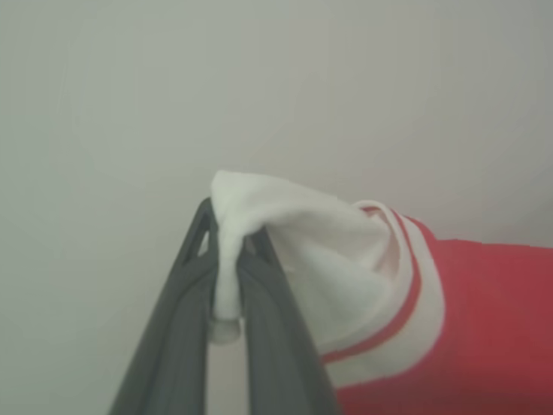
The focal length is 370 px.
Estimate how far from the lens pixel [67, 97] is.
About 21.3 cm
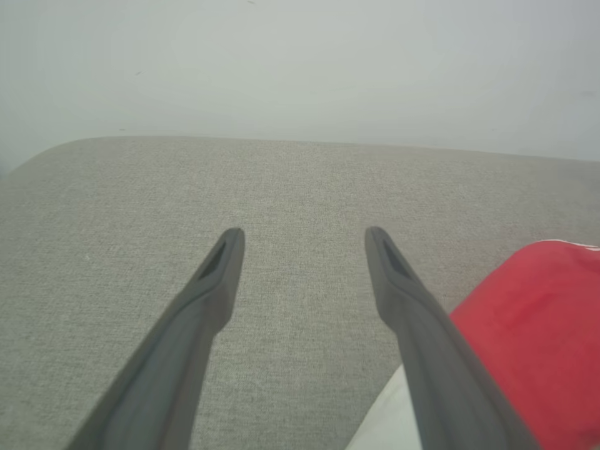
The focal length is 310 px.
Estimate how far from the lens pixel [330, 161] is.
About 39.0 cm
